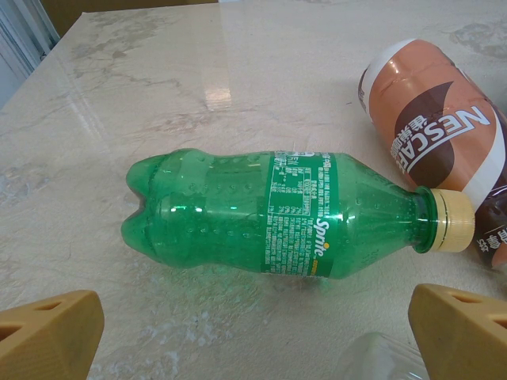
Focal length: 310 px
Query: Viewing this photo on a small screen that starts at the top and scrolls down, which of the brown-and-white labelled bottle located at <432, 131> or the pale yellow cap located at <455, 221> comes into view last?
A) the pale yellow cap B) the brown-and-white labelled bottle
Result: A
Query: Would nudging the camera leftward bring the brown-and-white labelled bottle located at <432, 131> closer to the middle of the view?
A) yes B) no
Result: B
Query: Sorting by position in the frame with the lowest in the image listed first, which of the brown-and-white labelled bottle located at <432, 131> or the pale yellow cap located at <455, 221> comes first?
A) the pale yellow cap B) the brown-and-white labelled bottle
Result: A
Query: Which direction, right or left, do you sweep the pale yellow cap located at <455, 221> to get it farther from the gripper, as the camera sees it?
A) left B) right
Result: B
